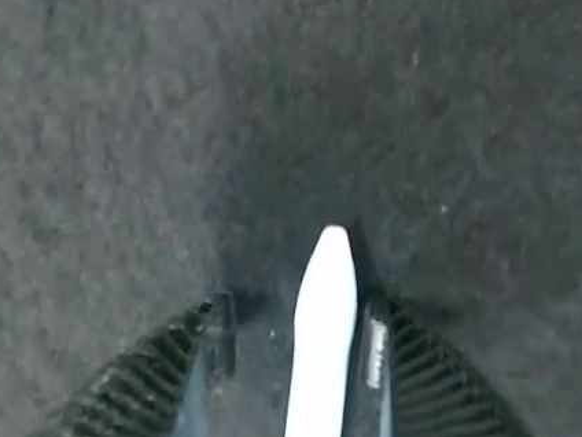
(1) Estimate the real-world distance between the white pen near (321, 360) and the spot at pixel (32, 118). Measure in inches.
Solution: 2.7
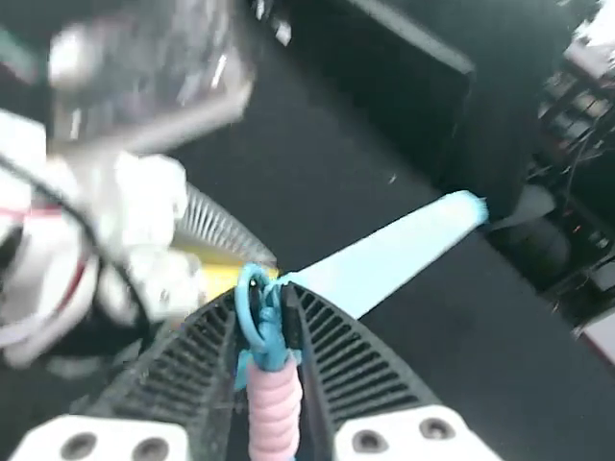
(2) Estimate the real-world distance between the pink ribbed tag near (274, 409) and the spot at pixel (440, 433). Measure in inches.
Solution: 2.4
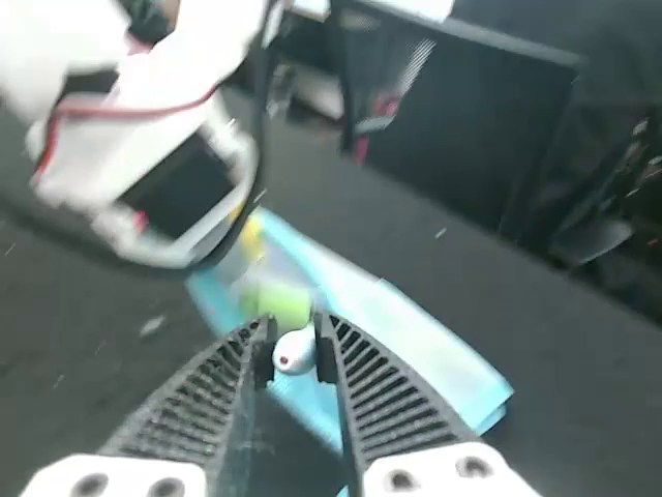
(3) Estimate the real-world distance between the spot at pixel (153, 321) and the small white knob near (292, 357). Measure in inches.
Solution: 8.0
